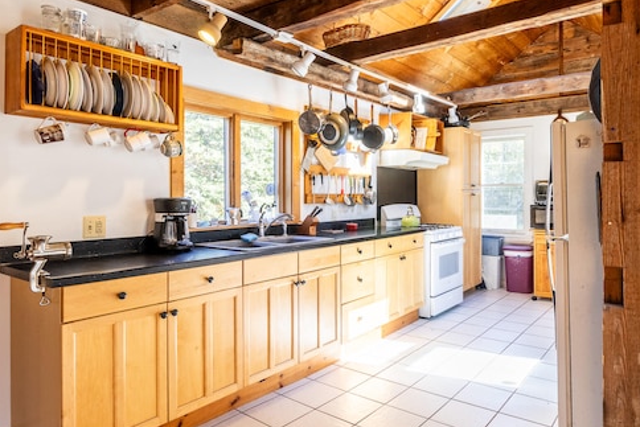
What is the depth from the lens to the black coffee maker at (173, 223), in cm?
261.5
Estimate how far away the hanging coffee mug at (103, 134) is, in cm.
236.7
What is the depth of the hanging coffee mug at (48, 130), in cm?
218.9
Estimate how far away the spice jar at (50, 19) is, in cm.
217.0
